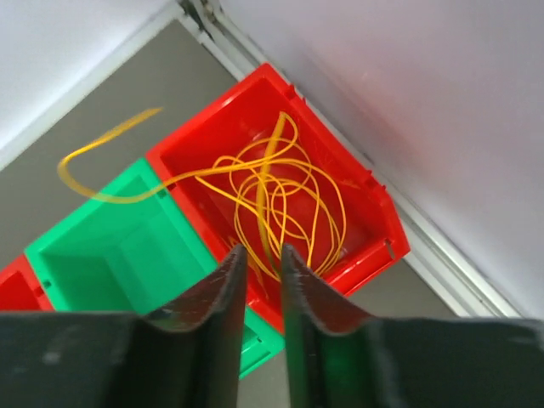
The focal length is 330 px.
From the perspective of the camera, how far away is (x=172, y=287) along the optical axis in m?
0.32

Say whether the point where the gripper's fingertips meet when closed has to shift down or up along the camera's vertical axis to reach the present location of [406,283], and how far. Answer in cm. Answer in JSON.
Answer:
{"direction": "down", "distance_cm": 4.6}

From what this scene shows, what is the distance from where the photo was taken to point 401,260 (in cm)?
29.2

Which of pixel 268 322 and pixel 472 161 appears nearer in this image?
pixel 472 161

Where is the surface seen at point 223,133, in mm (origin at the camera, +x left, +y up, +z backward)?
(41, 61, -277)

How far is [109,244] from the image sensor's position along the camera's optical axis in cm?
31.6

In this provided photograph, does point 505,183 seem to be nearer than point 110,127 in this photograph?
Yes

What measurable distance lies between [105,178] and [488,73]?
341mm

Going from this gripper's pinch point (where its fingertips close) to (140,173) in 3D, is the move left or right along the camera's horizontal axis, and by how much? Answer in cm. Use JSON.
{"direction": "left", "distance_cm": 9.7}

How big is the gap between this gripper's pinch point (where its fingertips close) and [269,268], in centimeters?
15.6

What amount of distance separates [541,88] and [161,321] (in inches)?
6.57

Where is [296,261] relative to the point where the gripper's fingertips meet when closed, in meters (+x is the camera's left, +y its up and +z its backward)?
(-0.012, 0.001, 0.030)

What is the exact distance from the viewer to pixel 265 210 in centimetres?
30.5

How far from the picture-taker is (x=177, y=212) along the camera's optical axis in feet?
0.80

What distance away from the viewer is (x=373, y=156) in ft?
1.14

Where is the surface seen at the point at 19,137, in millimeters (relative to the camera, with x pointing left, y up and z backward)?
(293, 81, -383)

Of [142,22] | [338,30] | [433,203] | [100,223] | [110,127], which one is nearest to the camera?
[338,30]

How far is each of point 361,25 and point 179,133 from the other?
0.484 feet

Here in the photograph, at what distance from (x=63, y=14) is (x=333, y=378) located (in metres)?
0.41

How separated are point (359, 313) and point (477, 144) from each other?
0.553 ft

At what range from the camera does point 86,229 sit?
26.9 centimetres

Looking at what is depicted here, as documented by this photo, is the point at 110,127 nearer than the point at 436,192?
No

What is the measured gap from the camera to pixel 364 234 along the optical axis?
0.964 feet

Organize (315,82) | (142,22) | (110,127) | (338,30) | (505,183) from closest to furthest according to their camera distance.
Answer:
(505,183), (338,30), (315,82), (110,127), (142,22)

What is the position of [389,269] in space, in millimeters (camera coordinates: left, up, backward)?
(-103, -55, -292)

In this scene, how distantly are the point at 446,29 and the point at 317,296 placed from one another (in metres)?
0.15

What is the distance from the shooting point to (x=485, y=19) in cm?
13.7
